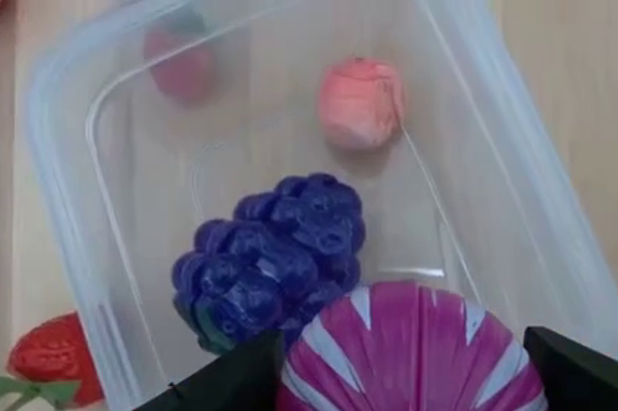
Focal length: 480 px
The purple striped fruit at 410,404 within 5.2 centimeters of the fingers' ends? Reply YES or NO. YES
